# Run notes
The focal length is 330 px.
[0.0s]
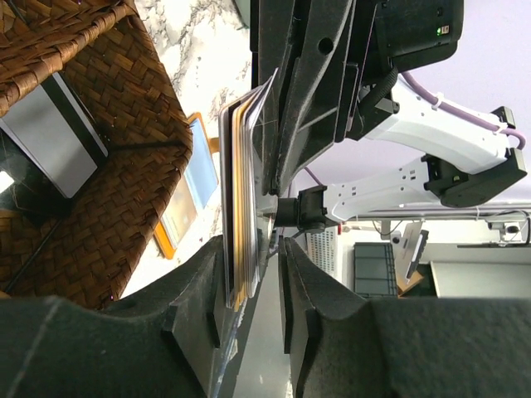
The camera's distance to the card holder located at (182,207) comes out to 353 mm.
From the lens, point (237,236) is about 119 mm away.
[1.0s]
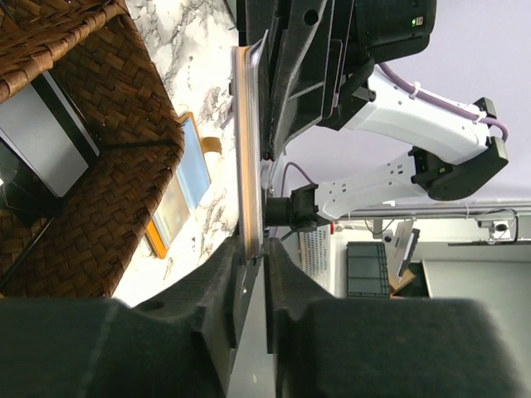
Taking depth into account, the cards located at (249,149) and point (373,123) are 290 mm apart.
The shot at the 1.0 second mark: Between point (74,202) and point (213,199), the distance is 262 mm.
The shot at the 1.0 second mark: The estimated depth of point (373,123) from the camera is 369 mm.
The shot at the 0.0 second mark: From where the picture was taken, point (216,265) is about 124 mm away.
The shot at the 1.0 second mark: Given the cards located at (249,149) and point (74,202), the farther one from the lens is point (74,202).
